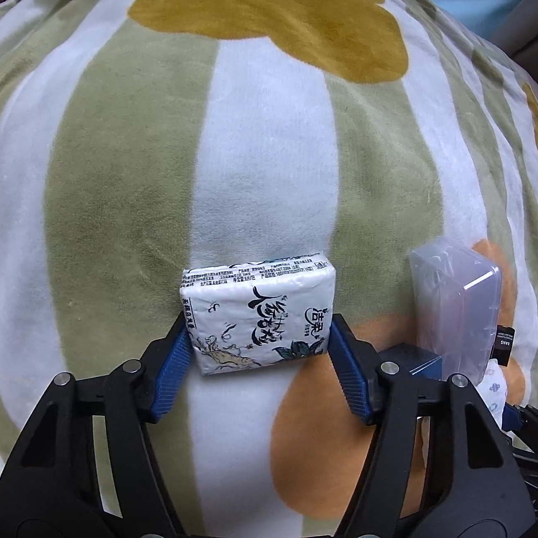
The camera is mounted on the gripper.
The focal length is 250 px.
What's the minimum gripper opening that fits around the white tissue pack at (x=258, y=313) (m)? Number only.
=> 0.059
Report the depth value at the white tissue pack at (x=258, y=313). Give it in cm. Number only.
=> 9.5
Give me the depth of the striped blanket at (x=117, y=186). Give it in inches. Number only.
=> 4.1
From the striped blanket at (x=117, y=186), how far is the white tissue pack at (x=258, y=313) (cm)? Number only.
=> 8.9
